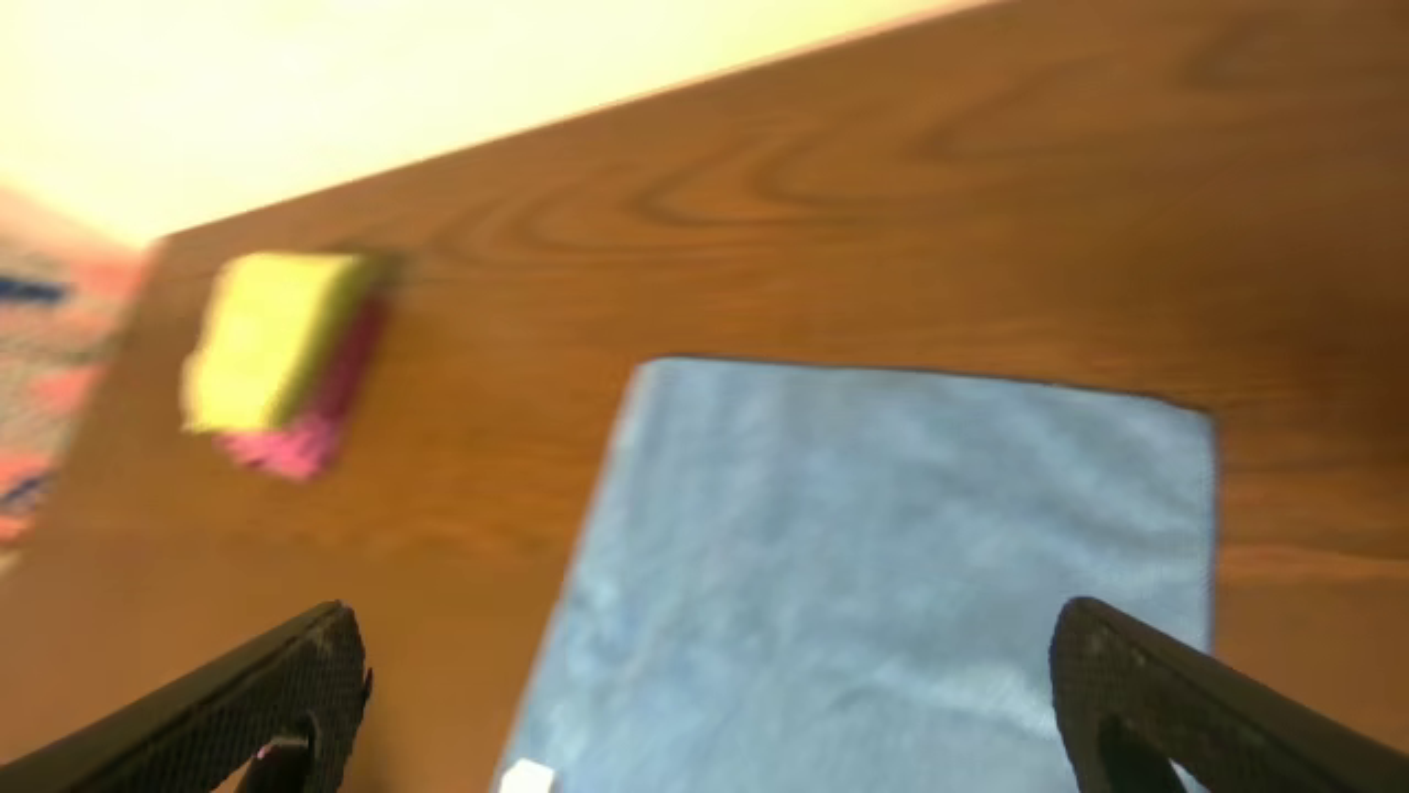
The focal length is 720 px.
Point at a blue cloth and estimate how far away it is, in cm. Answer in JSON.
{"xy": [859, 518], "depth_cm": 35.3}
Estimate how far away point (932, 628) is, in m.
0.321
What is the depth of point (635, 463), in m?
0.426
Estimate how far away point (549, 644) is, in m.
0.407
